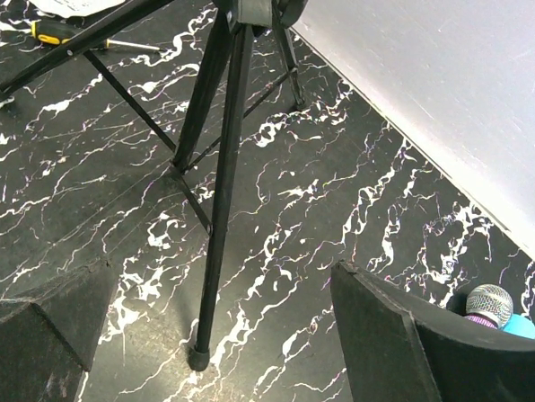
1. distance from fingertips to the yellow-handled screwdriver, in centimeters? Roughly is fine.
44
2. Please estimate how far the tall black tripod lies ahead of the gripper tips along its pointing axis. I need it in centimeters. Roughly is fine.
12
